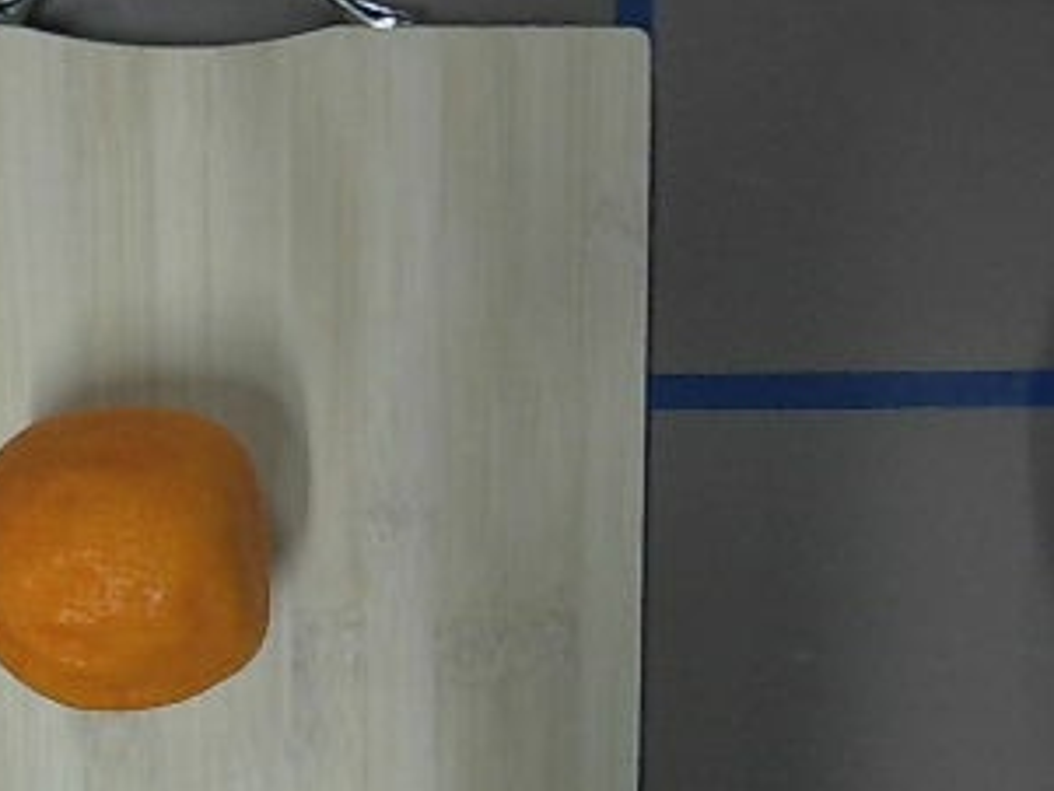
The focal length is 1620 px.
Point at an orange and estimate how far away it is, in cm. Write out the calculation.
Location: (117, 519)
Edges: (115, 411), (115, 708)
Size in pixels = 708 - 411 = 297 px
True size ≈ 6.5 cm
Distance from the camera = focal length × true size / size in pixels = 1620 × 6.5 / 297 = 35.5 cm
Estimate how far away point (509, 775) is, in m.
0.41
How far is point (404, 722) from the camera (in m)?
0.41
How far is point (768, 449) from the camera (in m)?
0.39
